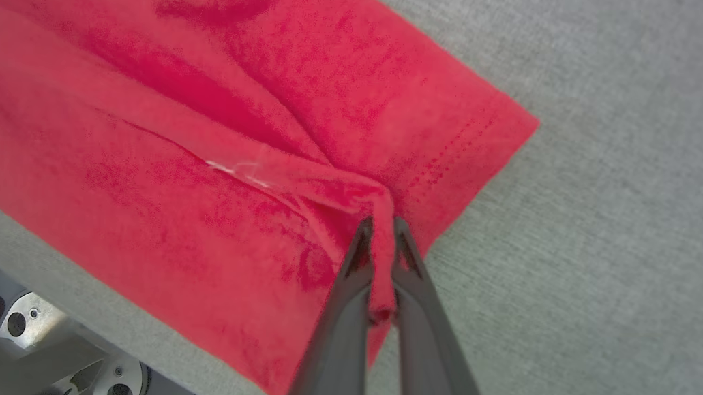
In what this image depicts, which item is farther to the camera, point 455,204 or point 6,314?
point 6,314

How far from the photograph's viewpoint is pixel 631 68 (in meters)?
0.112

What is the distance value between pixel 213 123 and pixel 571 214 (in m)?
0.133

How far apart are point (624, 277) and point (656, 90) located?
7.0 centimetres

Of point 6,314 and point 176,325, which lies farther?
point 6,314

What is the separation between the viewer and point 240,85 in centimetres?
12.3

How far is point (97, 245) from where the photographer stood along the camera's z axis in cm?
14.0

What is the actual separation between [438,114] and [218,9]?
0.283 feet

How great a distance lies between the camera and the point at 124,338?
0.495 feet

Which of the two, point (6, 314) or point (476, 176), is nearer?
point (476, 176)

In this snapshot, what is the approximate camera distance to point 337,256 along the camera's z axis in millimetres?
115

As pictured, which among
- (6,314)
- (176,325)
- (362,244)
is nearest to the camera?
(362,244)

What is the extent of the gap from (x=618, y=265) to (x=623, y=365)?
4.0 cm

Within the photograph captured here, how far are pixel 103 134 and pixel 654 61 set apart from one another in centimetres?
20.7

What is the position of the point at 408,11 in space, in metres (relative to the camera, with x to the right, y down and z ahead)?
(0.020, -0.066, 0.118)

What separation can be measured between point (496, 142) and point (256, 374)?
0.128m

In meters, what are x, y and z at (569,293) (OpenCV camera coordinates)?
(0.081, 0.036, 0.116)

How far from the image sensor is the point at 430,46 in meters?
0.115

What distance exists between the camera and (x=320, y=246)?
0.122 meters

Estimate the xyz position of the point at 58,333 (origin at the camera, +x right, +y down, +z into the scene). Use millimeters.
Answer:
(-319, 148, 369)

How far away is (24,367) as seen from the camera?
0.297m

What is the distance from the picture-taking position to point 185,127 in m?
0.123

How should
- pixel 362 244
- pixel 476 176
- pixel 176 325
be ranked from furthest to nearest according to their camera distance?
pixel 176 325 > pixel 476 176 > pixel 362 244
